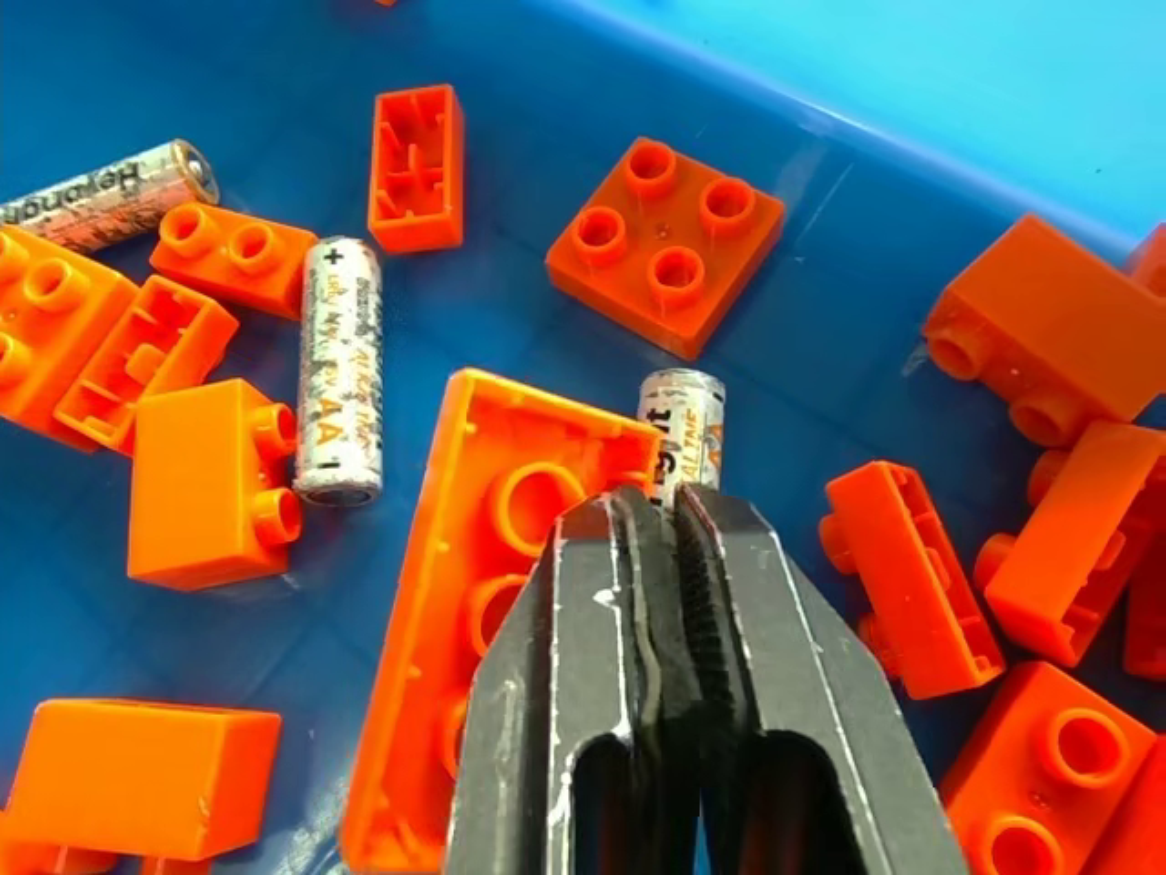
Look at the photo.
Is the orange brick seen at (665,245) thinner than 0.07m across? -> yep
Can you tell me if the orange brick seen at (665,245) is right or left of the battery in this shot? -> right
